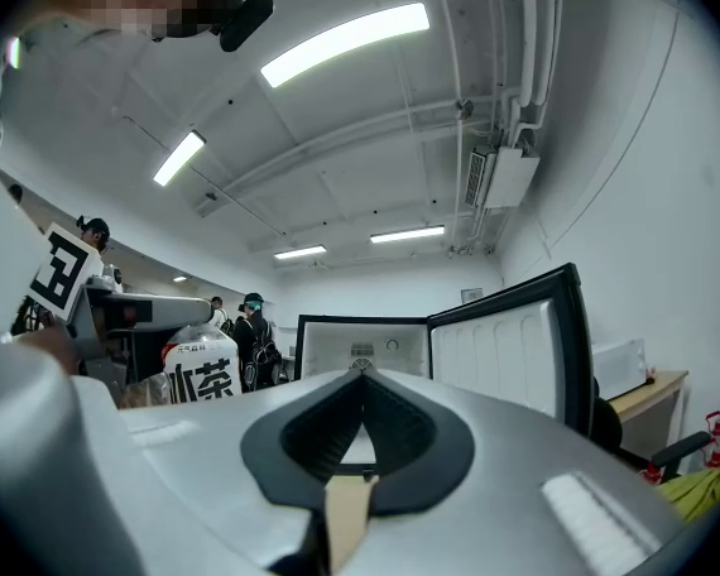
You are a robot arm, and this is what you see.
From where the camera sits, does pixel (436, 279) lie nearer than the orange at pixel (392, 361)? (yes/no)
I don't see the orange anywhere in the frame.

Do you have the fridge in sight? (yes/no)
Yes.

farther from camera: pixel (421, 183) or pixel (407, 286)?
Pixel (407, 286).

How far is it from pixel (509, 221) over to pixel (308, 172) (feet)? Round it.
12 feet.

